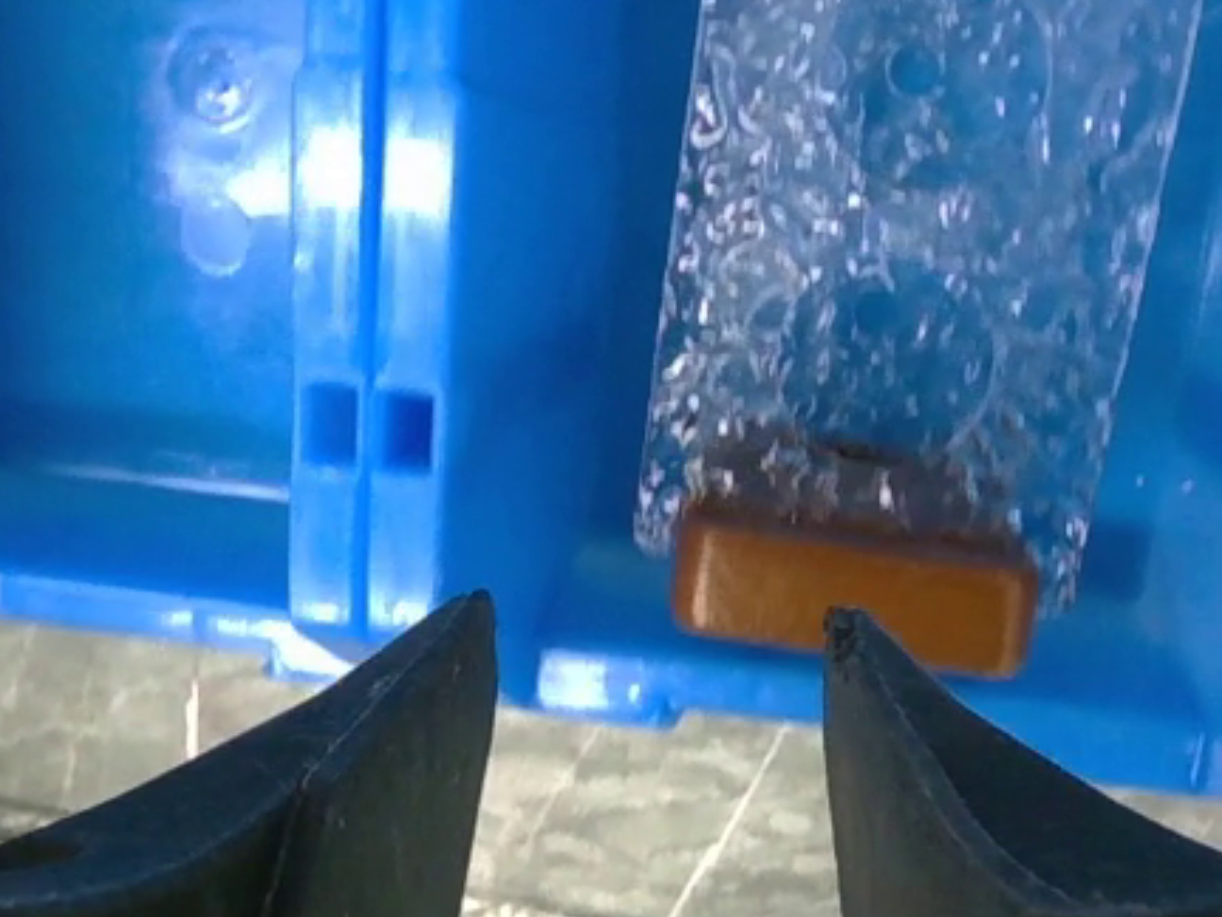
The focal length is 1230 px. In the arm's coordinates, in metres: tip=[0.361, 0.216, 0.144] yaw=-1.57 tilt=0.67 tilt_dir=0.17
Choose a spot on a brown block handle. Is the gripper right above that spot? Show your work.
Brown block handle: at (855, 578)
Where the gripper would land: (708, 518)
Gap right in the image ≈ 0.024 m
Gap up in the image ≈ -0.008 m
Image right, in the arm's axes = (cos(yaw), sin(yaw)) = (cos(-1.57), sin(-1.57)) = (0.001, -1.000)
Image up, in the arm's axes = (-sin(yaw), cos(yaw)) = (1.000, 0.001)
Move = gap right × image right + gap up × image up = 0.024 × (0.001, -1.000) + (-0.008) × (1.000, 0.001) = (-0.008, -0.024) m
Target = tip + move = (0.361, 0.216) + (-0.008, -0.024) = (0.353, 0.192) m
Distance to move = √((-0.008)² + (-0.024)²) = 0.025 m
Lined up (within 0.02 m)? 0.025 ≥ 0.02, so no
